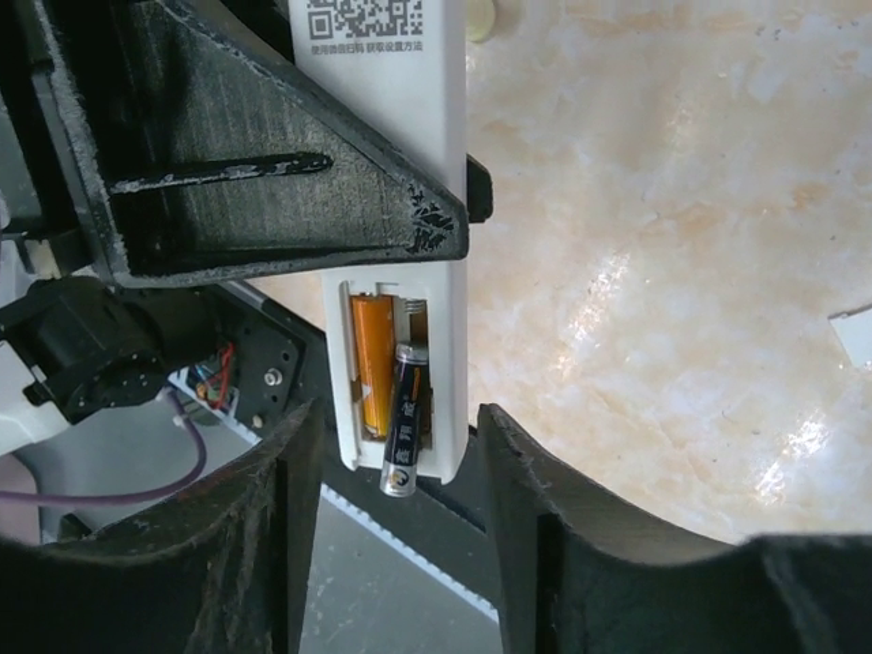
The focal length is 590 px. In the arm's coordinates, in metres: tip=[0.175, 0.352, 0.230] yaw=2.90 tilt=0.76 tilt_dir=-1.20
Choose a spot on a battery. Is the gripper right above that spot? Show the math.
Battery: pixel (413, 384)
Going straight down, the gripper lands at: (419, 399)
Error right in the picture ≈ -0.001 m
Error up in the picture ≈ 0.004 m
Picture right, in the arm's axes = (cos(yaw), sin(yaw)) = (cos(2.90), sin(2.90)) = (-0.971, 0.239)
Picture up, in the arm's axes = (-sin(yaw), cos(yaw)) = (-0.239, -0.971)
Move = error right * picture right + error up * picture up = -0.001 * (-0.971, 0.239) + 0.004 * (-0.239, -0.971) = (0.000, -0.004) m
Target = tip + move = (0.175, 0.352) + (0.000, -0.004) = (0.175, 0.348) m
Length of the move = sqrt(0.000^2 + (-0.004)^2) = 0.004 m
Lined up (within 0.02 m)? 0.004 < 0.02, so yes
